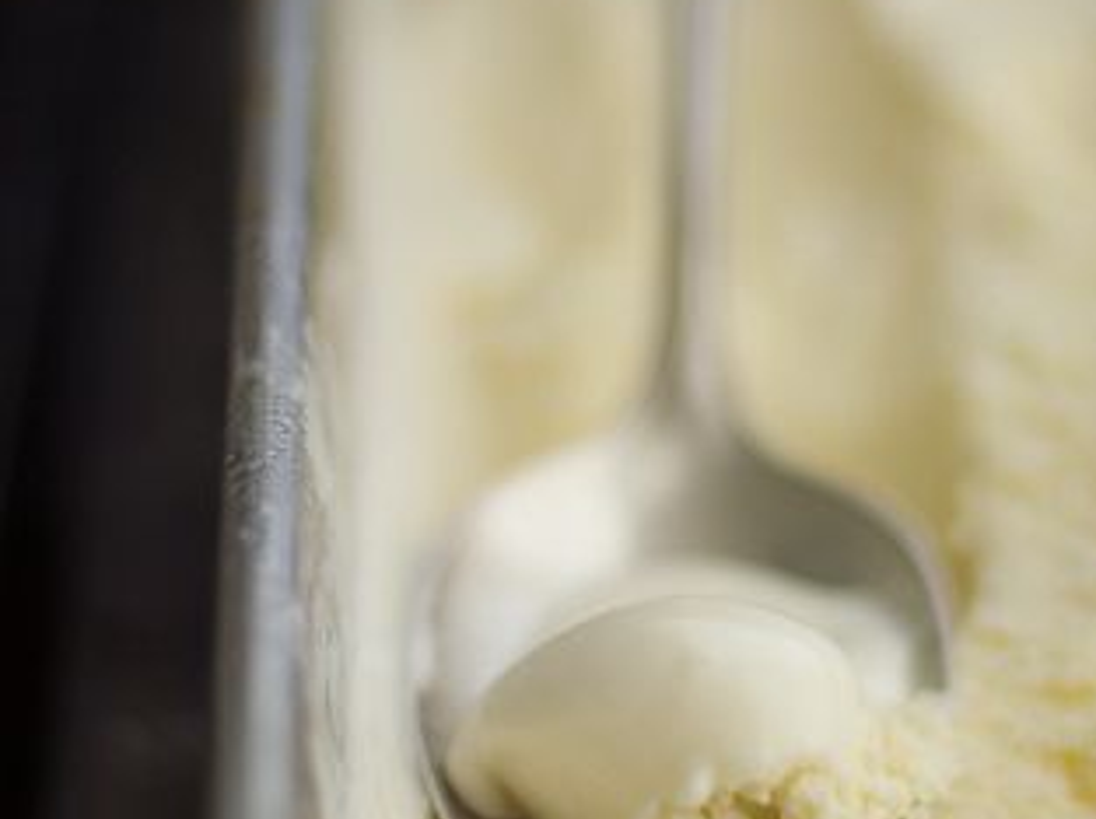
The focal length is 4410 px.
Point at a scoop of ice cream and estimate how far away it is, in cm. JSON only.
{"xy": [695, 761], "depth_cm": 37.4}
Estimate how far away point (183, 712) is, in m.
0.437
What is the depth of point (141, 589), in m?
0.449
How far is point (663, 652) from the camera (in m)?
0.380
